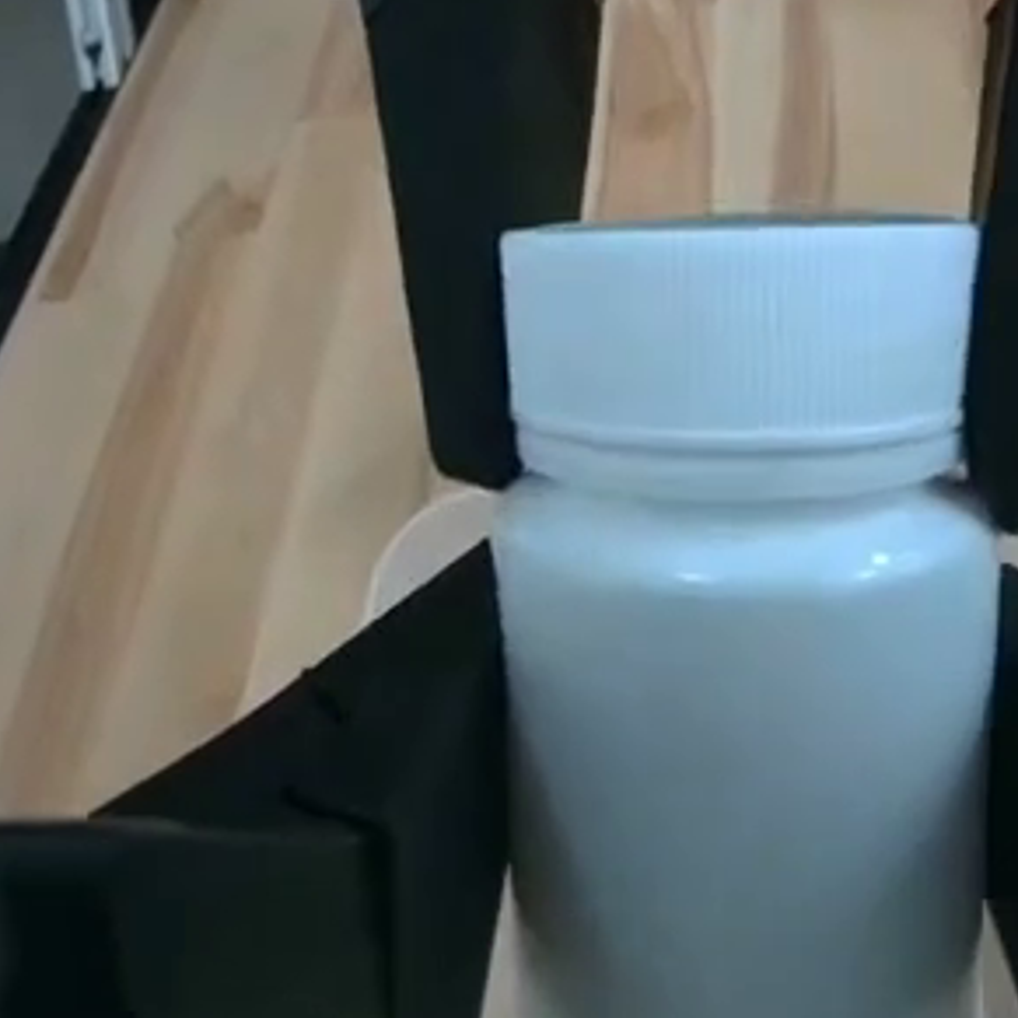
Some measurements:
<question>If we moved the ribbed cap near <722, 337> instead of the camera, which way sideways would it need to go to be horizontally centred in the photo?</question>
<answer>left</answer>
<question>Direction in the image for moving the ribbed cap near <722, 337> to the white pill bottle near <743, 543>? Answer up or down.</question>
<answer>down</answer>
<question>Is the width of the ribbed cap near <722, 337> under 3.5 centimeters? (yes/no)</question>
<answer>Yes.</answer>
<question>what sideways direction should the white pill bottle move in to be centred in the image horizontally?</question>
<answer>left</answer>
